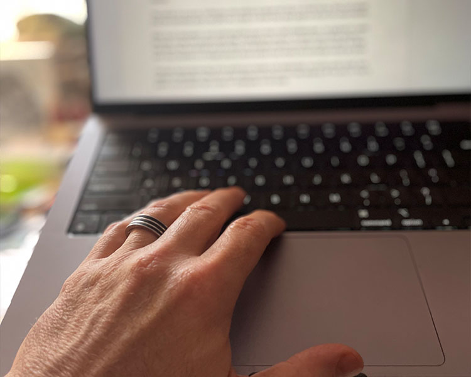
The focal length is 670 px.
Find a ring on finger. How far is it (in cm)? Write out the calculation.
Location: (146, 225)
Edge pixels: (129, 224), (166, 227)
Apparent span = sqrt((166 - 129)^2 + (227 - 224)^2) = 37 px
Actual span ≈ 2.1 cm
Distance from the camera = focal length * actual span / apparent span = 670 * 2.1 / 37 = 38.0 cm
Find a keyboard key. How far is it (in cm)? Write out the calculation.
Location: (318, 219)
Edge pixels: (278, 215), (353, 220)
Apparent span = sqrt((353 - 278)^2 + (220 - 215)^2) = 75 px
Actual span ≈ 4.7 cm
Distance from the camera = focal length * actual span / apparent span = 670 * 4.7 / 75 = 42.0 cm
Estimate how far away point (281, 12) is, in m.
0.48
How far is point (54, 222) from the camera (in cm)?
42.2
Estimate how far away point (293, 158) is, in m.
0.47
